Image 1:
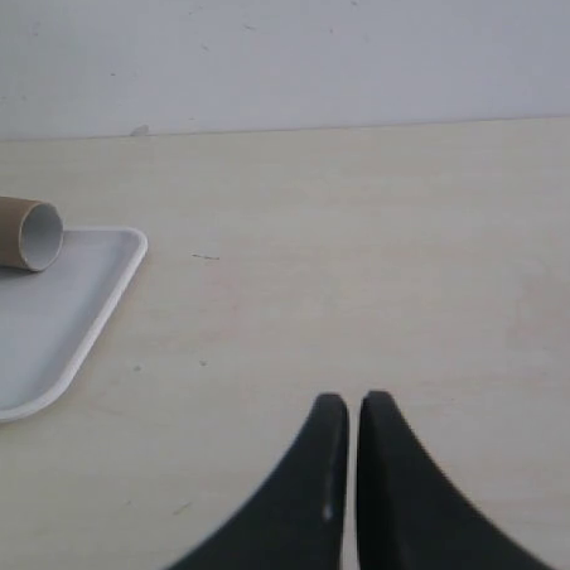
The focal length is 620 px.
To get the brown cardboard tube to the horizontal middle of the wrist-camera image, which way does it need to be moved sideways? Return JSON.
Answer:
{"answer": "right"}
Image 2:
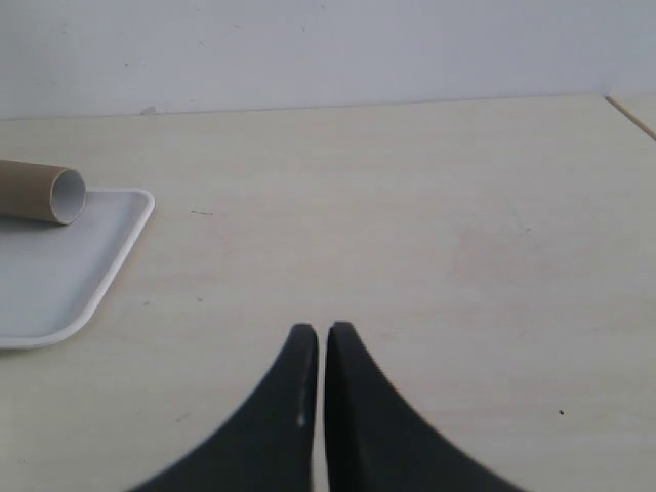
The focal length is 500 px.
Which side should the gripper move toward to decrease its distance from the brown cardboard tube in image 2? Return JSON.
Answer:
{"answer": "left"}
